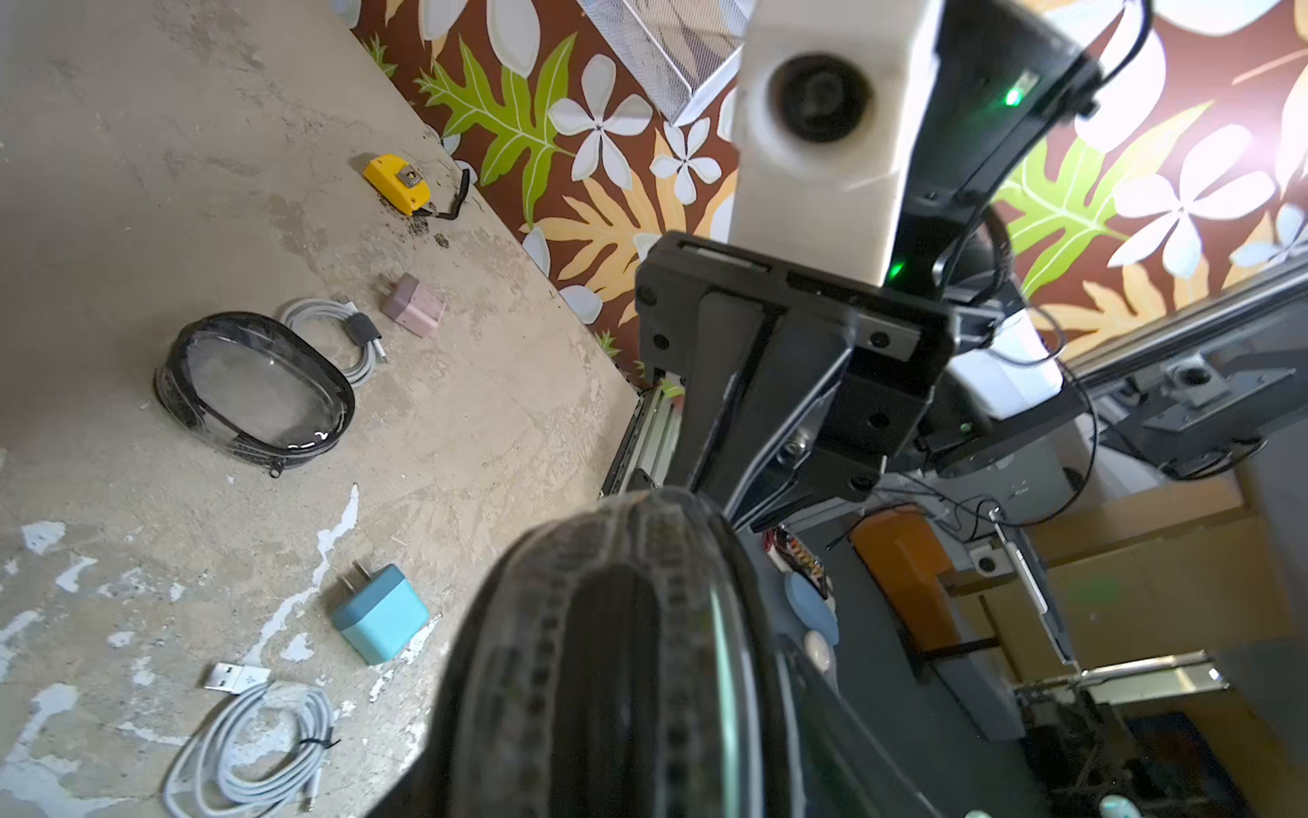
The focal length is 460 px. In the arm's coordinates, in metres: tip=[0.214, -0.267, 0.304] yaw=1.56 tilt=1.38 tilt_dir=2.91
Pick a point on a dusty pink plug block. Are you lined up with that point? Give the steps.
Dusty pink plug block: at (415, 308)
Where the gripper would land, going straight down: (218, 813)
Gap right in the picture ≈ -0.049 m (as if seen from straight overhead; perspective puts the point's pixel right of the landing spot)
Gap up in the picture ≈ 0.341 m
Picture right, in the arm's axes = (cos(yaw), sin(yaw)) = (cos(1.56), sin(1.56)) = (0.011, 1.000)
Picture up, in the arm's axes = (-sin(yaw), cos(yaw)) = (-1.000, 0.011)
Move = gap right × picture right + gap up × picture up = -0.049 × (0.011, 1.000) + 0.341 × (-1.000, 0.011) = (-0.342, -0.045) m
Target = tip + move = (0.214, -0.267) + (-0.342, -0.045) = (-0.128, -0.312) m
Distance to move = √((-0.342)² + (-0.045)²) = 0.345 m
Lined up (within 0.02 m)? 0.345 ≥ 0.02, so no
